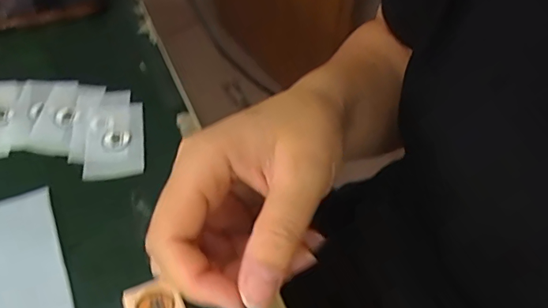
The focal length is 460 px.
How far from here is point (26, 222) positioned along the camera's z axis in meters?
0.28

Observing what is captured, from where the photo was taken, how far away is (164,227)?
18.2cm

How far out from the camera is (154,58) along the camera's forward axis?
40.8 centimetres

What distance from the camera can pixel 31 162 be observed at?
32.4 centimetres

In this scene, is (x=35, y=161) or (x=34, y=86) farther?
(x=34, y=86)

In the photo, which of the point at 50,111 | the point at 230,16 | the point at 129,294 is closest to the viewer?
the point at 129,294

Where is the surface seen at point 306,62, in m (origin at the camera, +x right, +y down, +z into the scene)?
(0.119, -0.330, 1.659)

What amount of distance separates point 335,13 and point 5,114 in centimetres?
133.1

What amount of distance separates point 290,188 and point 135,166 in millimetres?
170

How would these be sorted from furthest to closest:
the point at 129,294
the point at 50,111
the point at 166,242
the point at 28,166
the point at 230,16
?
the point at 230,16 > the point at 50,111 > the point at 28,166 > the point at 129,294 > the point at 166,242

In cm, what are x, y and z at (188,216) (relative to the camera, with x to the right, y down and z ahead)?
(-3.5, 2.6, 18.6)

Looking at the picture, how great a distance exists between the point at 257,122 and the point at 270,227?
0.172 feet

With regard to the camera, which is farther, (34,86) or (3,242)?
(34,86)

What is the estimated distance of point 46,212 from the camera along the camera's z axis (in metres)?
0.28

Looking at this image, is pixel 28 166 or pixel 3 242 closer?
pixel 3 242

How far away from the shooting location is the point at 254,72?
164.2 cm

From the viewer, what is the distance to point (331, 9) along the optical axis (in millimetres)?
1520

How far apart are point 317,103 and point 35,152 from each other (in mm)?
219

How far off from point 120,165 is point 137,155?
1.4 cm

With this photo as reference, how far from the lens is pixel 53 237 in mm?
272

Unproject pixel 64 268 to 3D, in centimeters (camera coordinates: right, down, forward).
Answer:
(-11.9, 6.5, 26.1)

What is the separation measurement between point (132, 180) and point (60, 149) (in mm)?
63

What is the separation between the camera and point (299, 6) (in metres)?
1.46
